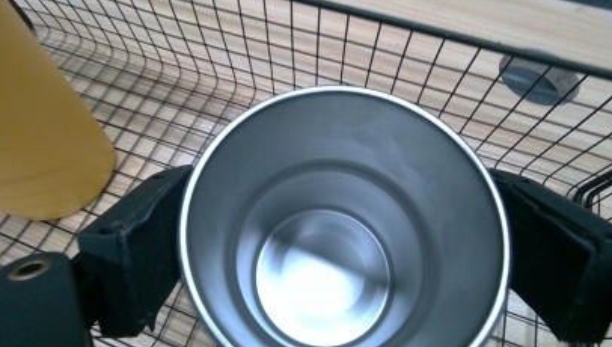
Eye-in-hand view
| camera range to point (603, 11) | 23.8 centimeters |
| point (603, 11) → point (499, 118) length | 13.9 centimeters |
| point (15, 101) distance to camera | 11.2 centimeters |
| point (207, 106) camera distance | 20.2 centimeters |
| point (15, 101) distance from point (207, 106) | 9.9 centimeters |
